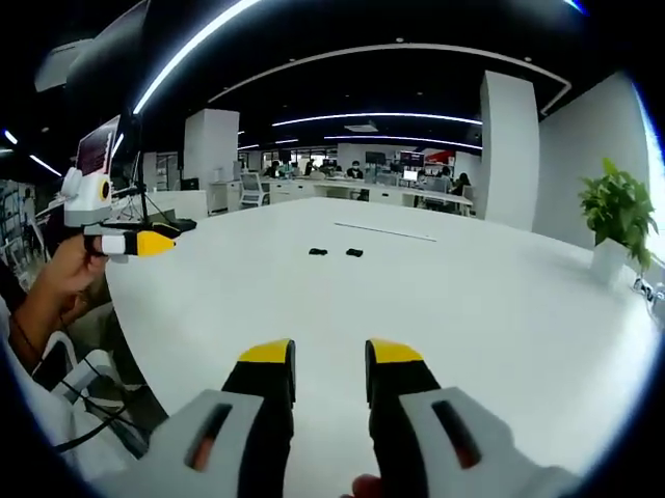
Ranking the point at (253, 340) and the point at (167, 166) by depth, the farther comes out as the point at (167, 166).
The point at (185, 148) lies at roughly four hundred twenty centimetres from the camera.
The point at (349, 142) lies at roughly five hundred forty-one centimetres from the camera.
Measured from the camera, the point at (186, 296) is twenty-five centimetres away.
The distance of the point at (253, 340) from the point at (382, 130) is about six hundred nineteen centimetres.
